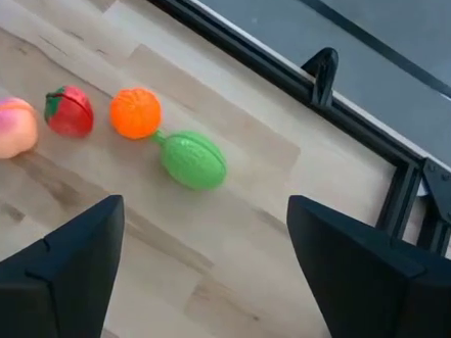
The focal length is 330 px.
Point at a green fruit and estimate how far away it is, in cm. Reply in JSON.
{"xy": [192, 159], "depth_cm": 31.5}
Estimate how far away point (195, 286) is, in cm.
32.3
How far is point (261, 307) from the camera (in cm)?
33.1
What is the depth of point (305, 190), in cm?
37.5
